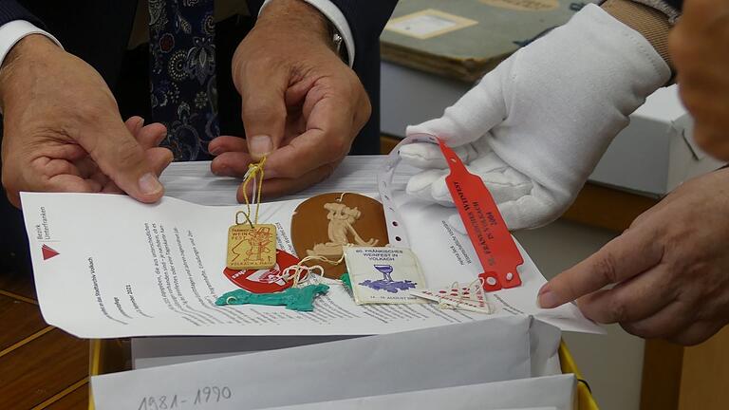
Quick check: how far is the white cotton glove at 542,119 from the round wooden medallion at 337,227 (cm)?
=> about 14.5 cm
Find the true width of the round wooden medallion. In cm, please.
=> about 5.2 cm
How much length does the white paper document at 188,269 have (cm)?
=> about 28.2 cm
